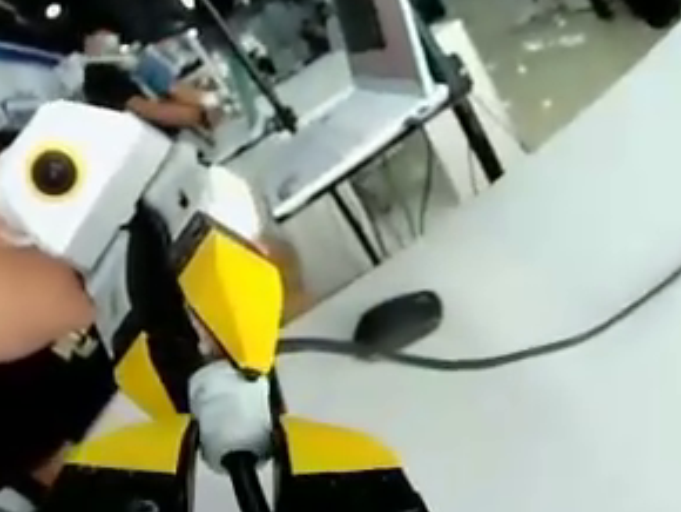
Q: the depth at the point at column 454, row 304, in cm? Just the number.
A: 50.2
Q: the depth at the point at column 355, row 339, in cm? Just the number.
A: 50.5
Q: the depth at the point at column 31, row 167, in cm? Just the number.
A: 18.3
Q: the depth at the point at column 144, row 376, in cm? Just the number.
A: 14.8
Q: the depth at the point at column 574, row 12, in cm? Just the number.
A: 354.9
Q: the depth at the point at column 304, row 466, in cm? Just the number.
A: 9.5
